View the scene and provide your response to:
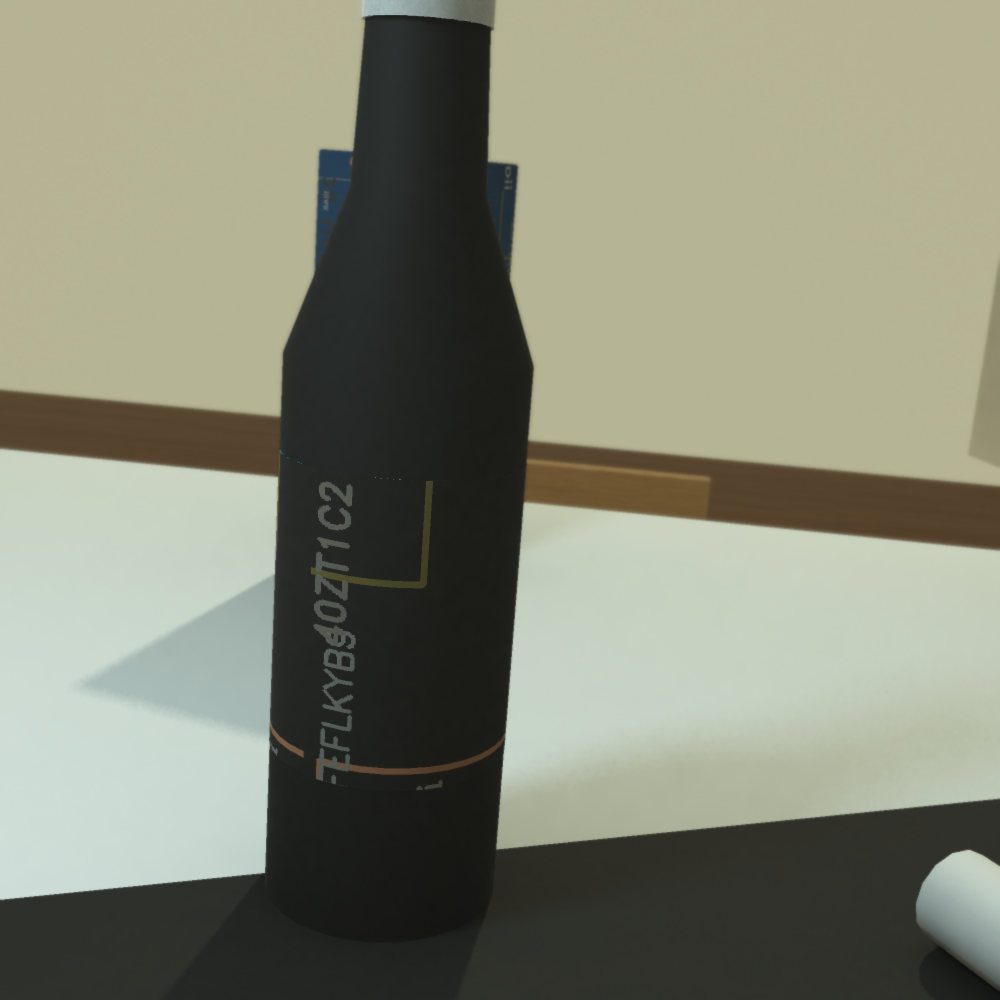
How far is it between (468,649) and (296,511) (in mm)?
51

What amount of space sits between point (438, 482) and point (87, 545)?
387 mm

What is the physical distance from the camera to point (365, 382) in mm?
292

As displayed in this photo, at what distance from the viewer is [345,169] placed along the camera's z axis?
1.954 ft

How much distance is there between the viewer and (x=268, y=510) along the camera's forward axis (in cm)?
72.6

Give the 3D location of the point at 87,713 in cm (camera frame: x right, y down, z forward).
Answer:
(-13.9, 7.2, 44.9)

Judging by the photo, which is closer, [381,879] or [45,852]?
[381,879]

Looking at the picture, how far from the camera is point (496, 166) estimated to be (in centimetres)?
60.8

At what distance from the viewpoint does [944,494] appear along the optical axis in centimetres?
452.8

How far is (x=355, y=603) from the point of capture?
0.996 ft

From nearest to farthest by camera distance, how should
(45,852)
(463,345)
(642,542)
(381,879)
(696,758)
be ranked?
(463,345)
(381,879)
(45,852)
(696,758)
(642,542)

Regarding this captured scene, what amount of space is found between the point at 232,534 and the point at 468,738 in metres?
0.380

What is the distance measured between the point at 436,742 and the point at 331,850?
3.7 centimetres

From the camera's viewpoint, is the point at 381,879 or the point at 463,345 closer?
the point at 463,345

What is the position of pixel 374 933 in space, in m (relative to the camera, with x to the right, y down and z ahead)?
(-0.030, 0.105, 0.322)

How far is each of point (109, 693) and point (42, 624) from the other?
0.258ft

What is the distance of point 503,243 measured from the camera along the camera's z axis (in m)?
0.629

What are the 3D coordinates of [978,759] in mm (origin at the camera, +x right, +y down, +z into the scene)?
(167, 90, 465)

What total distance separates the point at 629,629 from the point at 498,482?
0.280m

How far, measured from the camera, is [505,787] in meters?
0.417

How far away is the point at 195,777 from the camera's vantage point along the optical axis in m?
0.408

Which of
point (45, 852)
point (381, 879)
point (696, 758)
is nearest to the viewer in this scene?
point (381, 879)
